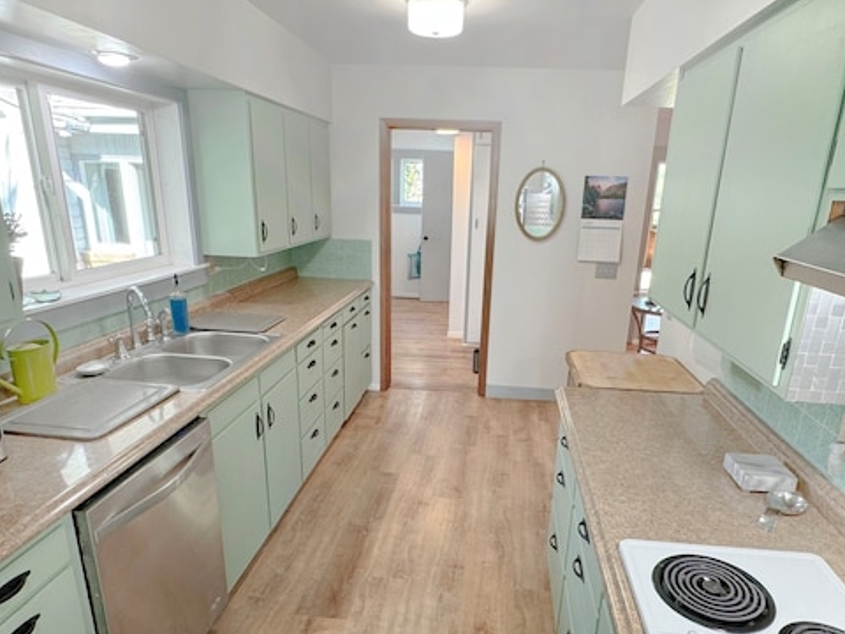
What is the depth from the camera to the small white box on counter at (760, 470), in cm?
152.0
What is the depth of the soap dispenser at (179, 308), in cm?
265.8
